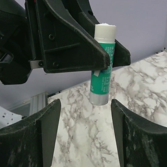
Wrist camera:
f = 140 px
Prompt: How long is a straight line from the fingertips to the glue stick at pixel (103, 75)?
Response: Roughly 4.3 centimeters.

